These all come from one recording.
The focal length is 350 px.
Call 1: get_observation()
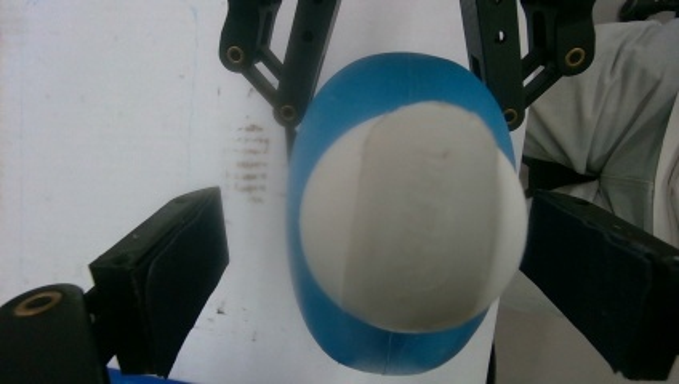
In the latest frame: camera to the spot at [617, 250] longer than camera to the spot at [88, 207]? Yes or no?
No
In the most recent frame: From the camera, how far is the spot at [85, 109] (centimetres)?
33.6cm
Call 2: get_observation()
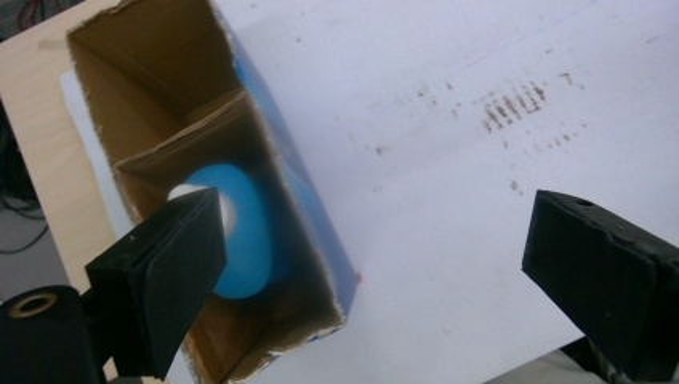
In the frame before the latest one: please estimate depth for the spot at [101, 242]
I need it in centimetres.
34.6cm
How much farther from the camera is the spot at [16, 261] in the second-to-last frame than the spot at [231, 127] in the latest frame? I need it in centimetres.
12.7cm
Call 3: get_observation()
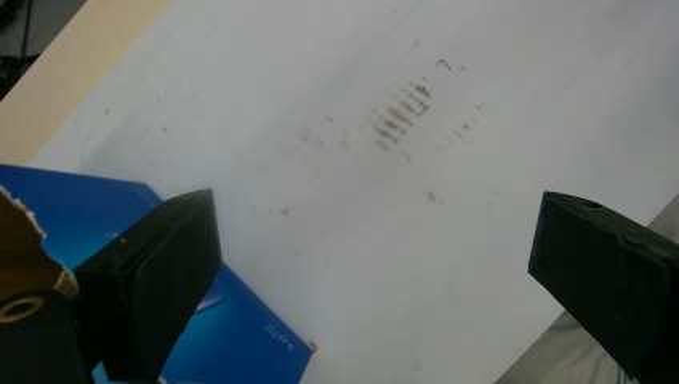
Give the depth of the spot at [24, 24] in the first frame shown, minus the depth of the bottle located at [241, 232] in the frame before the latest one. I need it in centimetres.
13.9cm
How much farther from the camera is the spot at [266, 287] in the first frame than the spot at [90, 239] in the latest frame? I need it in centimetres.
10.7cm
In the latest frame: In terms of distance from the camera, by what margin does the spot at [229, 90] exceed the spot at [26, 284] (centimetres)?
7.4cm
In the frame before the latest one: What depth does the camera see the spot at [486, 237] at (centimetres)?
35.5cm
